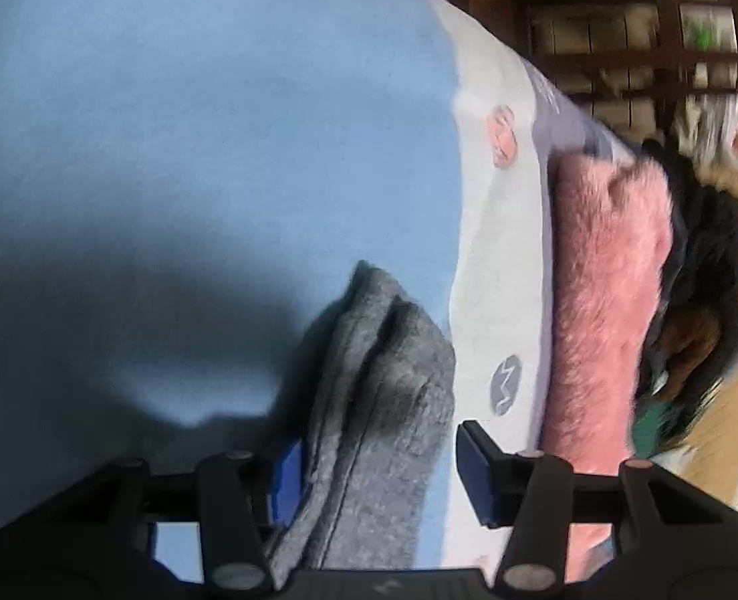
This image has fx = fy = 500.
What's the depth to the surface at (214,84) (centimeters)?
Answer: Its depth is about 10.9 cm.
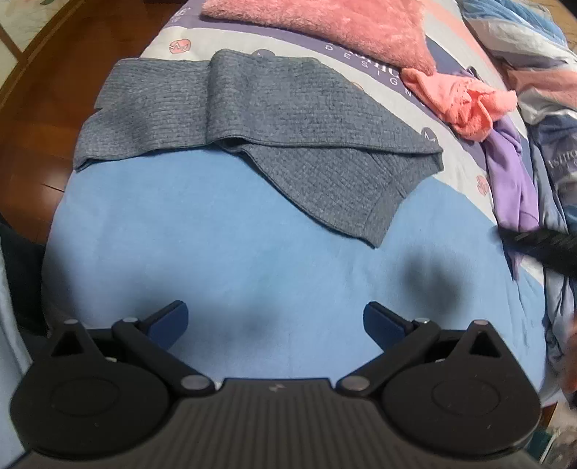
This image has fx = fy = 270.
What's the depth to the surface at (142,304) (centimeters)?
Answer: Its depth is about 24.5 cm.
